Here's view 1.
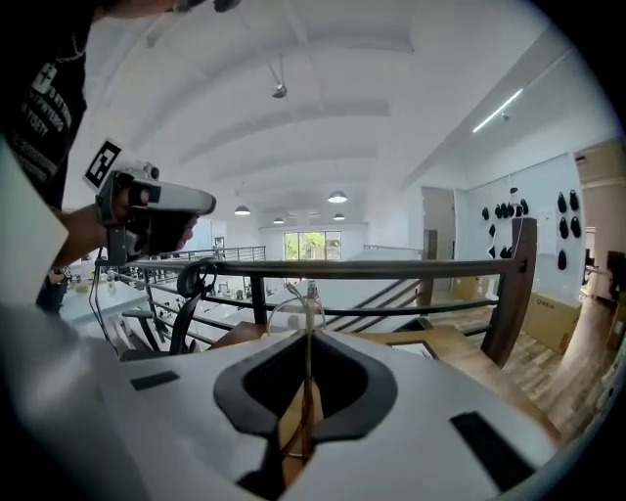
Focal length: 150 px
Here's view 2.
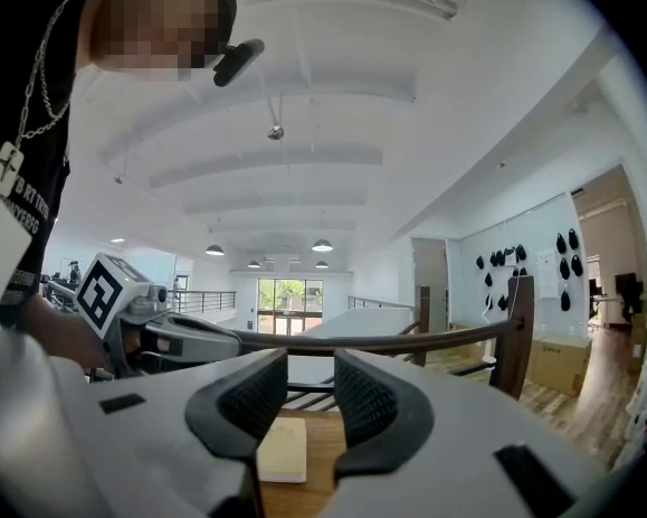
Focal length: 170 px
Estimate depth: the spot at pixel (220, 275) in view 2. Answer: Its depth is about 17.2ft.
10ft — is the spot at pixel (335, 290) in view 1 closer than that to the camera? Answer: Yes
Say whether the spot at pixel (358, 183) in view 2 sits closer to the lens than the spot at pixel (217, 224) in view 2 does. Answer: Yes
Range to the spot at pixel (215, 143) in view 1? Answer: About 8.6ft from the camera.
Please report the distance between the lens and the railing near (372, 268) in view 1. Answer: Close to 1.9ft.
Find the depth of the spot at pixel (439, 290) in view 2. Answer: It's about 10.5ft away.
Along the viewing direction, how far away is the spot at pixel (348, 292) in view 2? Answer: Somewhere near 18.0ft.
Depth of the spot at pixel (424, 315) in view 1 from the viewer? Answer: It's 5.8ft away.
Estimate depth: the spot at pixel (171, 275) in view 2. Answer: Somewhere near 14.1ft.
